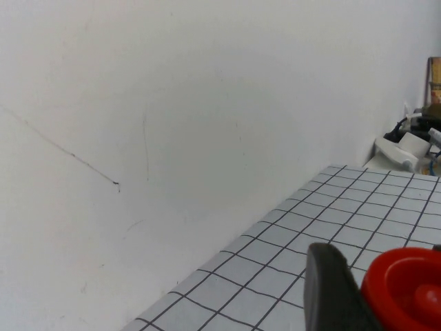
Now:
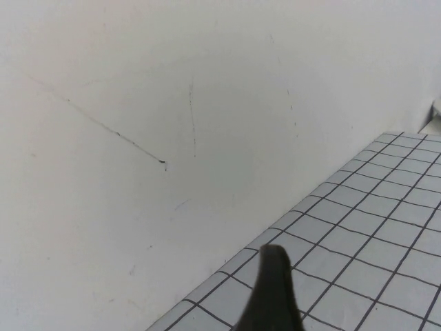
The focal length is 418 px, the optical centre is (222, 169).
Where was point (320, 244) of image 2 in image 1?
[269, 265]
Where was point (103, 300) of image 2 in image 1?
[55, 317]
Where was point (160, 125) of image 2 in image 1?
[114, 149]
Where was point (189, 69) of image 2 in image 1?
[142, 99]
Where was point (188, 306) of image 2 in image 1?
[141, 325]
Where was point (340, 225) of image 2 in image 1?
[287, 247]
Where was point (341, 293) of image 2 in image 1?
[288, 308]
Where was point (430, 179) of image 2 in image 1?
[370, 206]
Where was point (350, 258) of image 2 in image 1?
[296, 276]
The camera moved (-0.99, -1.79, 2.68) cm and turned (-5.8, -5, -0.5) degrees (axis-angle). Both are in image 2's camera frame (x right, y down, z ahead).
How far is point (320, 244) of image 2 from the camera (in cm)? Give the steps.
Same point in image 1: (269, 265)
Lens distortion: small
With the camera's turn undone = (269, 265) rotated by (5.8, 5, 0.5) degrees = (305, 223)
Parallax in y = 223 − 244 = -21 px
Pixels from centre = 223 − 169 = 54 px
Depth = (focal length × move down − pixels from centre × move ahead) ÷ parallax = (418 × (-1.79) − 54 × 2.68) ÷ (-21) = (-748.22 − 144.72) ÷ (-21) = -892.94 ÷ (-21) = 42.5 cm
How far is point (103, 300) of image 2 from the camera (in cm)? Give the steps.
Same point in image 1: (55, 317)
Lens distortion: small
With the camera's turn undone = (55, 317) rotated by (5.8, 5, 0.5) degrees = (99, 266)
Parallax in y = 266 − 300 = -34 px
Pixels from centre = 266 − 169 = 97 px
Depth = (focal length × move down − pixels from centre × move ahead) ÷ parallax = (418 × (-1.79) − 97 × 2.68) ÷ (-34) = (-748.22 − 259.96) ÷ (-34) = -1008.18 ÷ (-34) = 29.7 cm
